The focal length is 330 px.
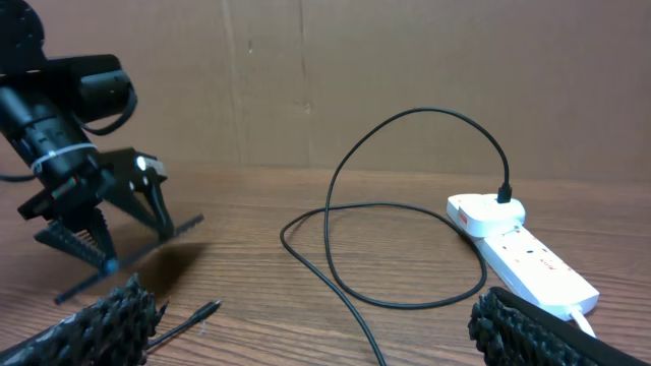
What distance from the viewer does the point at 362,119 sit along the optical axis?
1.970 feet

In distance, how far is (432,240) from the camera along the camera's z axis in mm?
423

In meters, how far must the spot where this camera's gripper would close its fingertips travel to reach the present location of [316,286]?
0.276

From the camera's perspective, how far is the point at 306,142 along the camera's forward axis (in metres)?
0.641

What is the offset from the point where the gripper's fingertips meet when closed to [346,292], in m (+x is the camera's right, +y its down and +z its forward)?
(0.025, 0.082, 0.254)

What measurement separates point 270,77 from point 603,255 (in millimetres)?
553

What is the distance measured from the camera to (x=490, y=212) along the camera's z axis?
37.4 centimetres

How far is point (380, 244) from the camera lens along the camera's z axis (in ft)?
1.377

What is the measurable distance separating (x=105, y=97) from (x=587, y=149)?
697 mm

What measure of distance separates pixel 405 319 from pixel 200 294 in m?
0.215

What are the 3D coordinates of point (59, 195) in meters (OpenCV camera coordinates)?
(-0.241, 0.013, 0.300)

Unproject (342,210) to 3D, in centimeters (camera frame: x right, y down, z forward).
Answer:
(3.0, 4.4, 50.1)

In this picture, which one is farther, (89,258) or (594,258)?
(594,258)

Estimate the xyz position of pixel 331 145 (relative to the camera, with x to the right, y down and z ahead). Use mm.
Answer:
(16, -68, 632)

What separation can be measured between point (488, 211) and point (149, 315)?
372 millimetres

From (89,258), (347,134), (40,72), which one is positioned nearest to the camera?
(40,72)

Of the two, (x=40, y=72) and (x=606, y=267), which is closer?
(x=40, y=72)

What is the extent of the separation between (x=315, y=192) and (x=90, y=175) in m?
0.328

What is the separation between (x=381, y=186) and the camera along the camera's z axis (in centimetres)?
56.5

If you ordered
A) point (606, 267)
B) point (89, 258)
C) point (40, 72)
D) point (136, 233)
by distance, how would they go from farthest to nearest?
point (136, 233) → point (606, 267) → point (89, 258) → point (40, 72)

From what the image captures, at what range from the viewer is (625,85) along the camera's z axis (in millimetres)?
496

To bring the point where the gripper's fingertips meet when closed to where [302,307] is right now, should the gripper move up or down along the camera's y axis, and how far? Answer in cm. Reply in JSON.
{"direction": "down", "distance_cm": 9.2}

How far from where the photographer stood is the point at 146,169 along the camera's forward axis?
1.108 feet

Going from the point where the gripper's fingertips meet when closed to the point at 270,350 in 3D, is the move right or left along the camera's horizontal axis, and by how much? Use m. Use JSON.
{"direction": "left", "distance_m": 0.046}

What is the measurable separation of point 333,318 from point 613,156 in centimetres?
54.7

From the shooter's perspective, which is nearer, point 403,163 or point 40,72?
point 40,72

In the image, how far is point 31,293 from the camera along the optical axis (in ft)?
1.212
